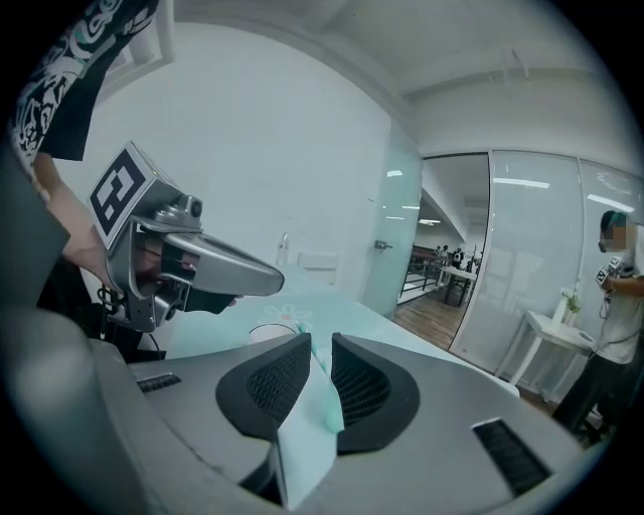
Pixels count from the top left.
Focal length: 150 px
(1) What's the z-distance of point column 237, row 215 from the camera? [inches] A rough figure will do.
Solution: Roughly 31 inches from the viewpoint.
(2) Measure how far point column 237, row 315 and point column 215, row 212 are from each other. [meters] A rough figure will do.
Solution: Roughly 0.64 meters.
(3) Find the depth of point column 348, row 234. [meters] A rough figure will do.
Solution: 1.25 meters, roughly.
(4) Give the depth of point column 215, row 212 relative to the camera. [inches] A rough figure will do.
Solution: Its depth is about 29 inches.
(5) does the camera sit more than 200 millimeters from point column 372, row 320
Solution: Yep.
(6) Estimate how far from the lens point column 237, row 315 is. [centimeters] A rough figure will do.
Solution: Somewhere near 39 centimeters.
